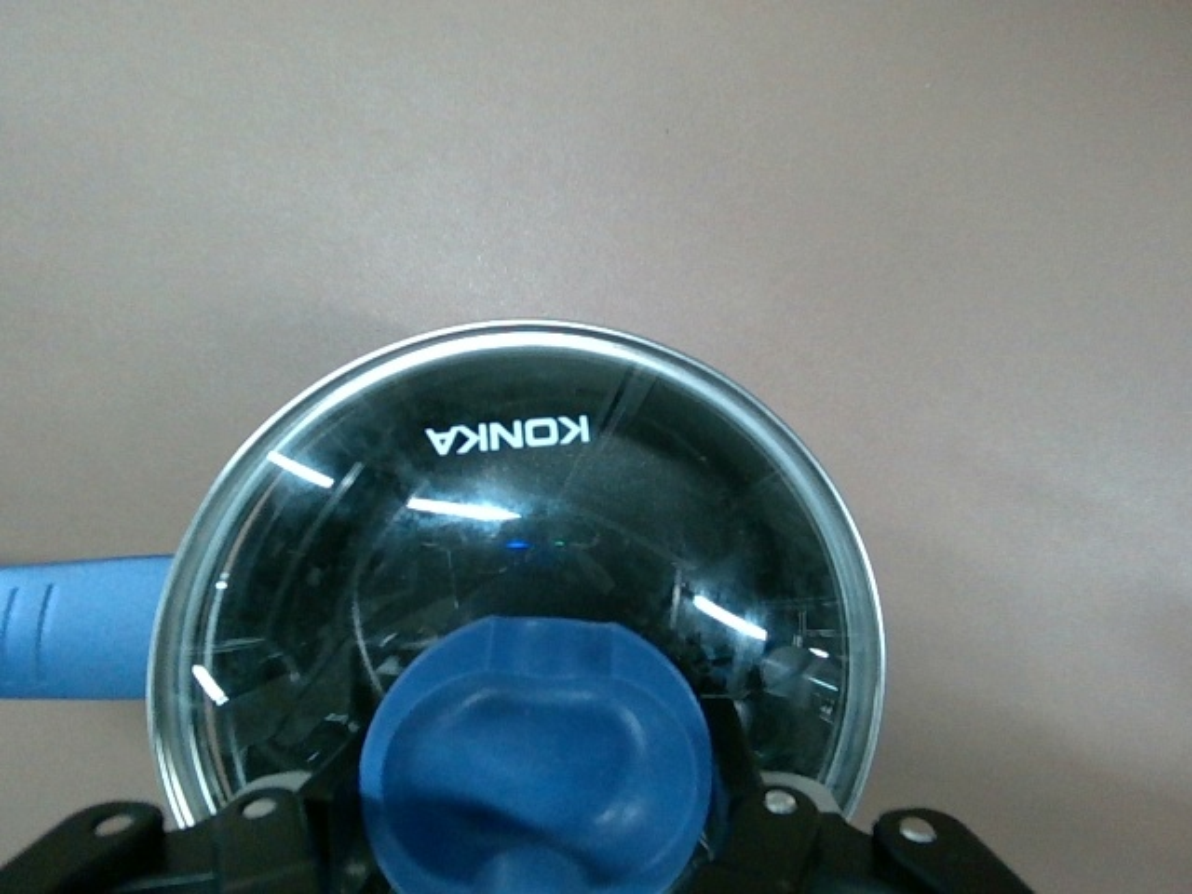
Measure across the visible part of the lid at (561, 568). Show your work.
Real size ≈ 16.0 cm
Edge pixels: (171, 576), (866, 562)
Size in the image = √((866 − 171)² + (576 − 562)²) = 695 px
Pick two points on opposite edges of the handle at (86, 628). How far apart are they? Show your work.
Real size ≈ 3.8 cm
Edge pixels: (86, 561), (86, 697)
Size in the image = 697 − 561 = 136 px
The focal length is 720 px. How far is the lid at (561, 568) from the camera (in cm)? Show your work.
Distance = focal length × real size / size in the image = 720 × 16.0 / 695 = 16.6 cm
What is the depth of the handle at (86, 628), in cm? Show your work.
Distance = focal length × real size / size in the image = 720 × 3.8 / 136 = 20.1 cm
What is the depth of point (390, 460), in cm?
16.7
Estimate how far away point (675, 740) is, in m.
0.121
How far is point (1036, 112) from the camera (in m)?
0.263
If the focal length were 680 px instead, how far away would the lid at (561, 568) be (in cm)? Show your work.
Distance = focal length × real size / size in the image = 680 × 16.0 / 695 = 15.7 cm
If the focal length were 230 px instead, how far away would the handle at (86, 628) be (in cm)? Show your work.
Distance = focal length × real size / size in the image = 230 × 3.8 / 136 = 6.4 cm
